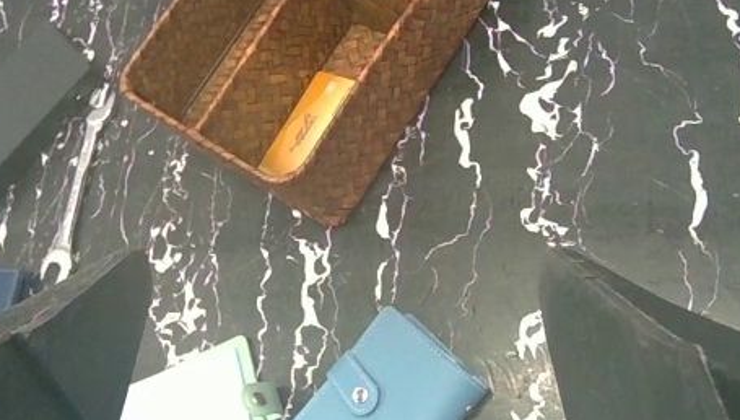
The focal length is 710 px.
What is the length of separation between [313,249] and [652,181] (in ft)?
0.75

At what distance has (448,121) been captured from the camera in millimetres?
497

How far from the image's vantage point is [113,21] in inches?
26.36

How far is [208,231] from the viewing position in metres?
0.54

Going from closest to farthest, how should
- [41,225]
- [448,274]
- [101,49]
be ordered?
[448,274] < [41,225] < [101,49]

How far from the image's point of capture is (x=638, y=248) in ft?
1.39

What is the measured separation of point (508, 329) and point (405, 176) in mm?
128

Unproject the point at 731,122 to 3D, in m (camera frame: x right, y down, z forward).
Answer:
(0.218, -0.053, 0.427)

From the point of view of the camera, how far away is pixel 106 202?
0.59m

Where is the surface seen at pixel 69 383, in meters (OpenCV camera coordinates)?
(-0.046, 0.026, 0.107)

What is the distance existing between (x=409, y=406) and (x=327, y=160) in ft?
0.52

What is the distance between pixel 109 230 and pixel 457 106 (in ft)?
1.00

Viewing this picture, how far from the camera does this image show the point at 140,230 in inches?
22.41

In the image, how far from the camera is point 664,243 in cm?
41.8

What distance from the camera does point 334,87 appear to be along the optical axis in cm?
52.8

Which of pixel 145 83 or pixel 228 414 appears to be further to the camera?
pixel 145 83

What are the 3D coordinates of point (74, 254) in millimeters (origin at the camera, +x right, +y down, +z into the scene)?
(-248, 37, 584)

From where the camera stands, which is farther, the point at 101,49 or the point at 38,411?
the point at 101,49

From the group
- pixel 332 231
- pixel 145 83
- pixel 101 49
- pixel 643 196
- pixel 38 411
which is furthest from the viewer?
pixel 101 49

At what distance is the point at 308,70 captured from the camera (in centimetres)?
54.2

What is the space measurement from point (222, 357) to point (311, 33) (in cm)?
24.4

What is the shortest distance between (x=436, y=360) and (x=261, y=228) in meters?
0.18

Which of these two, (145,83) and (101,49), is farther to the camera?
(101,49)
